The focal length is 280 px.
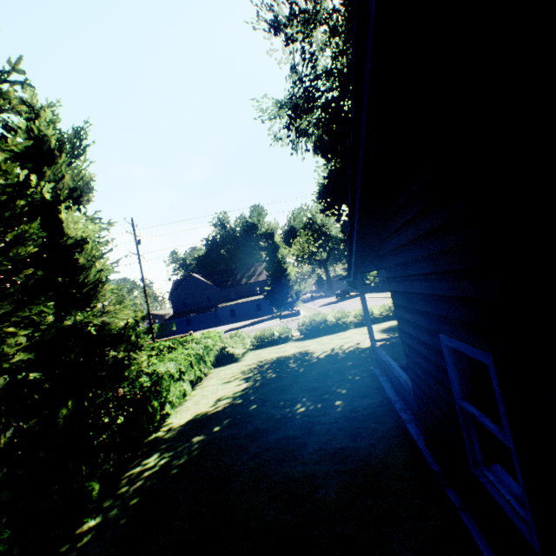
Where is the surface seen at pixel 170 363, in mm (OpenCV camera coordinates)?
(-4366, 3482, 11312)

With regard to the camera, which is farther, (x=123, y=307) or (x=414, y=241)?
(x=123, y=307)

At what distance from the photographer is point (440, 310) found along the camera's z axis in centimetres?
312

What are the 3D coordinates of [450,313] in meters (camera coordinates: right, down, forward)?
(1.79, 0.37, 2.89)

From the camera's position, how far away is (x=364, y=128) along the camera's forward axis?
263 cm

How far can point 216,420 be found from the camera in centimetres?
880

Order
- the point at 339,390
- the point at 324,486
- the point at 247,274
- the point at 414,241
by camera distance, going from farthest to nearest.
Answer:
the point at 247,274, the point at 339,390, the point at 324,486, the point at 414,241

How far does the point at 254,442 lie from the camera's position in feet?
22.9

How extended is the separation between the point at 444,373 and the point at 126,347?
32.2ft

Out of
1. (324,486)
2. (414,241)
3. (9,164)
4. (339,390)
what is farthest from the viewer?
(339,390)

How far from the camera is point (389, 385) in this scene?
8141 mm

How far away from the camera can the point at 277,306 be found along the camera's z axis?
47219mm

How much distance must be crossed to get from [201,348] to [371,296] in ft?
112

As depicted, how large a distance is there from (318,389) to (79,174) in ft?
35.7

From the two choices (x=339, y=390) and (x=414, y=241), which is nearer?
(x=414, y=241)

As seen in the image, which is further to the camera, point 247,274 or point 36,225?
point 247,274

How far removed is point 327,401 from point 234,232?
65689 millimetres

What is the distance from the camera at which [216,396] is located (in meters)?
11.2

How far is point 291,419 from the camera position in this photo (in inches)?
309

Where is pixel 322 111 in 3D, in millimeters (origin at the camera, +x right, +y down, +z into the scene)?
(2490, -9257, 15469)

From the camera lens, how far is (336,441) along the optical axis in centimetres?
627

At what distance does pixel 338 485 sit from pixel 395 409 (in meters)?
2.97

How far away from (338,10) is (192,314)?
47.5m
